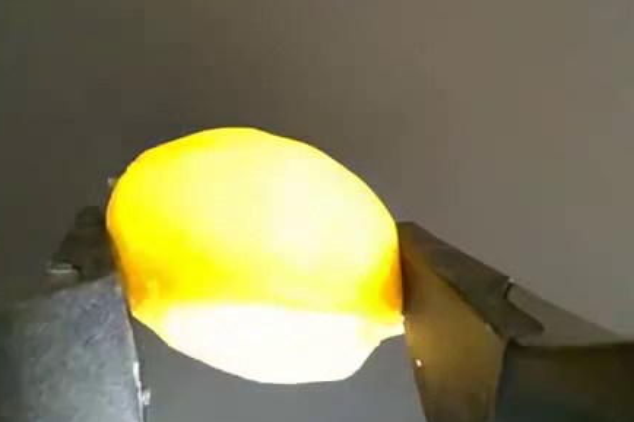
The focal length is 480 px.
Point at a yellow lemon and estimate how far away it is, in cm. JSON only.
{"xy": [253, 232], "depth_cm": 8.4}
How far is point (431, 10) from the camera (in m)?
0.154
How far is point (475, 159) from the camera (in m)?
0.163
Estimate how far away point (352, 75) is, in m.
0.157
